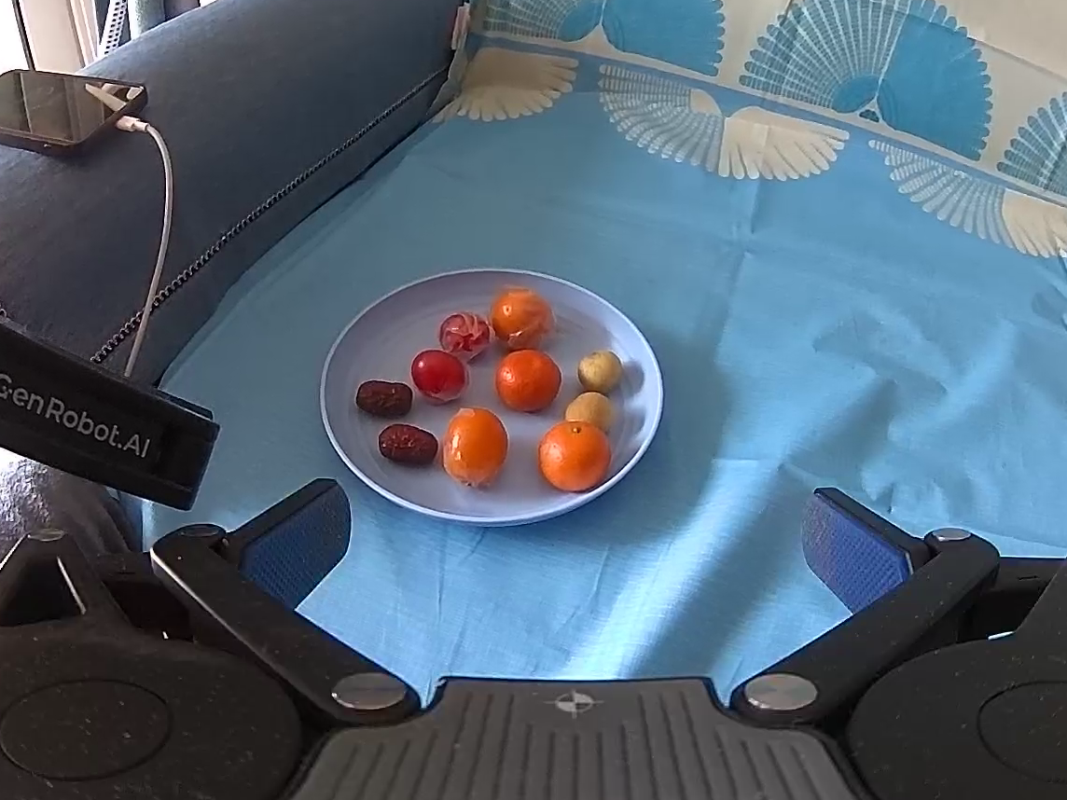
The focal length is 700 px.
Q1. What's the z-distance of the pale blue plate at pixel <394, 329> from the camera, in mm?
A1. 441 mm.

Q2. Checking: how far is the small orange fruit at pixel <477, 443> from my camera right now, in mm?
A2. 361 mm.

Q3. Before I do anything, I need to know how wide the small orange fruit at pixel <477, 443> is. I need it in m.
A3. 0.035 m.

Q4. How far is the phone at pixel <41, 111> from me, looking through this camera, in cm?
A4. 34.8 cm.

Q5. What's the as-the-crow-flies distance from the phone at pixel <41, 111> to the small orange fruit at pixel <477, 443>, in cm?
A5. 36.7 cm.

